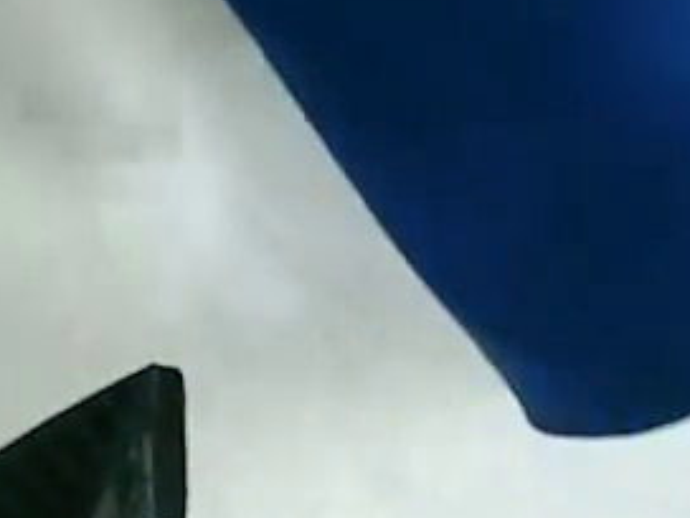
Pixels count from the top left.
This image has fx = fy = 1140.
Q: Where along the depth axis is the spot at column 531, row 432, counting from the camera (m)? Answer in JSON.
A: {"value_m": 0.16}
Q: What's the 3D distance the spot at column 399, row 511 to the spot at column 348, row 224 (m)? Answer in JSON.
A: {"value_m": 0.05}
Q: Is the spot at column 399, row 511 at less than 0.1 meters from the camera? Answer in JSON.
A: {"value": false}
